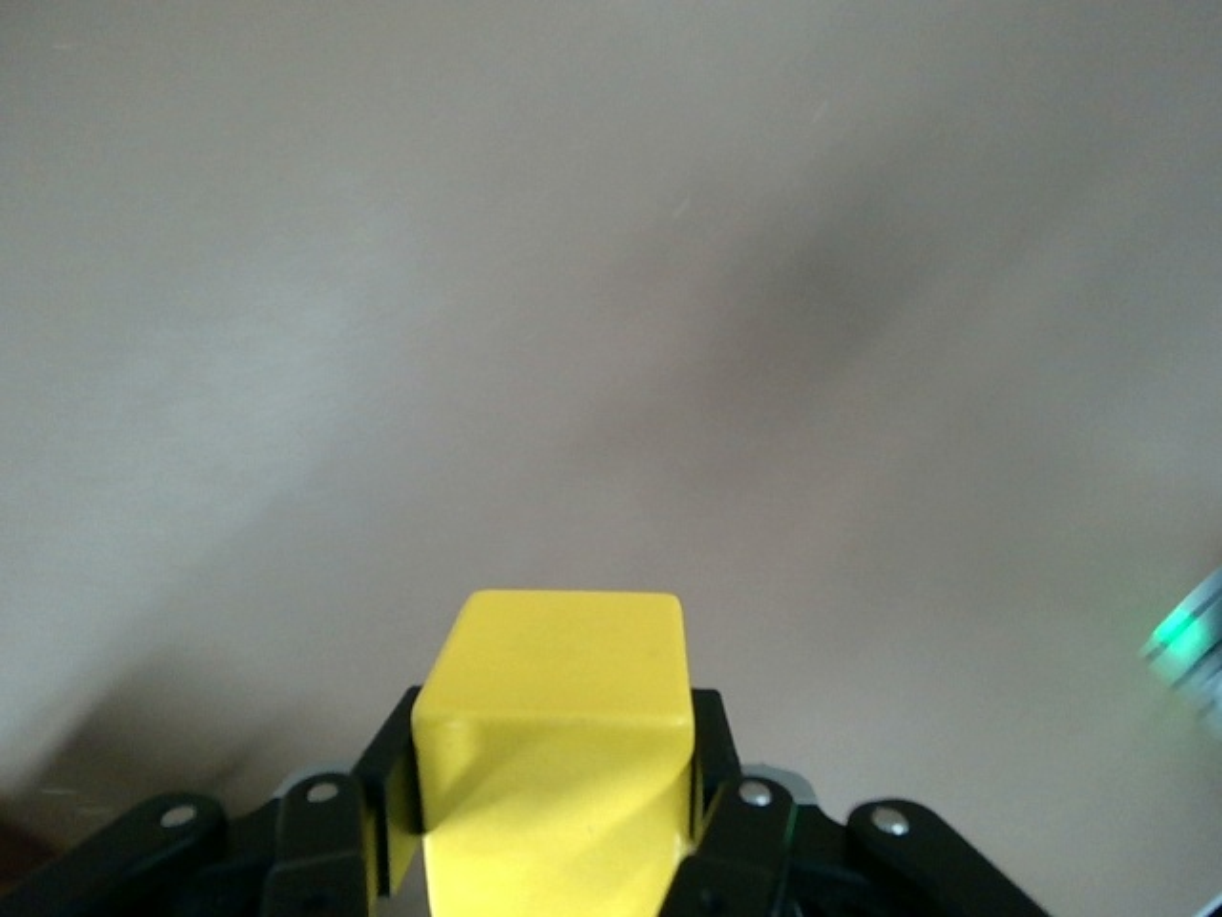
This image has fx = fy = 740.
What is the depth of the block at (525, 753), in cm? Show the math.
True size ≈ 4.9 cm
Edge pixels: (415, 753), (692, 753)
Apparent size = 692 − 415 = 277 px
Distance from the camera = focal length × true size / apparent size = 740 × 4.9 / 277 = 13.1 cm
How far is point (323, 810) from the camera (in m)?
0.111
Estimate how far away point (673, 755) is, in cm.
12.9
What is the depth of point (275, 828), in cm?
11.2
